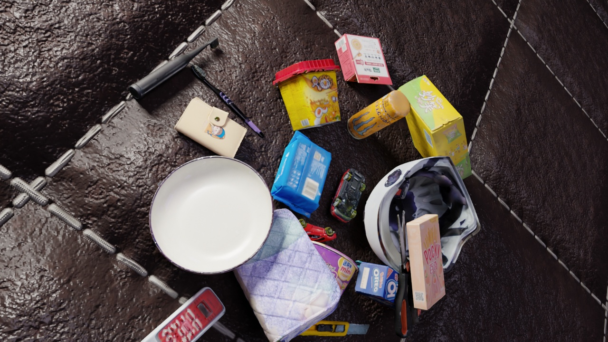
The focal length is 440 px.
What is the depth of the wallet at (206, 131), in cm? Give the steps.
Edge pixels: (184, 111), (240, 144)
Real size ~ 11.9 cm
Size in the image = sqrt((240 - 184)**2 + (144 - 111)**2) = 65 px
Distance from the camera = focal length * real size / size in the image = 440 * 11.9 / 65 = 80.6 cm
